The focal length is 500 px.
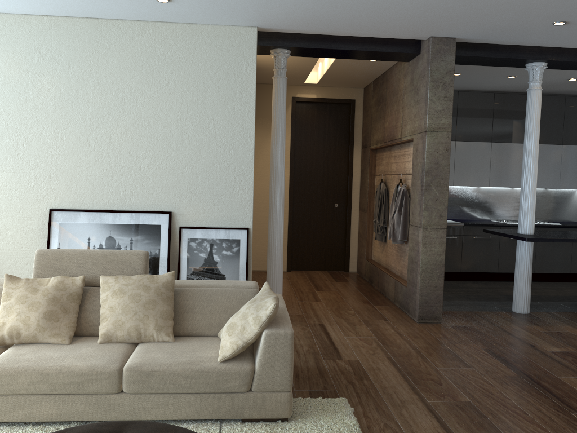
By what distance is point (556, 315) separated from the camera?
5834 millimetres

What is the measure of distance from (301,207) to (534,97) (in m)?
3.79

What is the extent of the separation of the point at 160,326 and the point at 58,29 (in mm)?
3256

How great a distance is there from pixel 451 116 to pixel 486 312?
2366 millimetres

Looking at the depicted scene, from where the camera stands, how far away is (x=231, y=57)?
4.97 metres

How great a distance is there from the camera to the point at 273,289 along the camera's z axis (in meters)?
5.59

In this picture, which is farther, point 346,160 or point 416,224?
point 346,160

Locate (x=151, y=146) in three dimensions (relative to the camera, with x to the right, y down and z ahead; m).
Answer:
(-1.36, -0.70, 4.97)

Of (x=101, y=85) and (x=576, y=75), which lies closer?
(x=101, y=85)

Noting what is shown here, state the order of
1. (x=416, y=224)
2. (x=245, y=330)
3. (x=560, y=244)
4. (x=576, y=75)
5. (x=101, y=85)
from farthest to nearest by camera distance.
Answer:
(x=560, y=244) > (x=576, y=75) > (x=416, y=224) > (x=101, y=85) > (x=245, y=330)

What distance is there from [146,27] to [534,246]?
21.0 ft

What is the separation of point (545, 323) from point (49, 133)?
555cm

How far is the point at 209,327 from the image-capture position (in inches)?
136

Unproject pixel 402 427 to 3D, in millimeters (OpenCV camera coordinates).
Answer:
(697, 1286, 3053)

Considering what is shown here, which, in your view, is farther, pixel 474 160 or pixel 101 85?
pixel 474 160

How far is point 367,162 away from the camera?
7.72 metres

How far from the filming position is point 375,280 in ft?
23.2

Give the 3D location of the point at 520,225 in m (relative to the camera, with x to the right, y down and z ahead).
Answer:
(2.72, 0.11, 5.85)

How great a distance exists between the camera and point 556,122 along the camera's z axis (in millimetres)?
8099

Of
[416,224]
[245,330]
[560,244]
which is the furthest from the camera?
[560,244]

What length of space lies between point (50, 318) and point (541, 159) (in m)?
7.65

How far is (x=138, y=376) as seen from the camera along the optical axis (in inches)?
114

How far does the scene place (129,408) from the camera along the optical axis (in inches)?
115
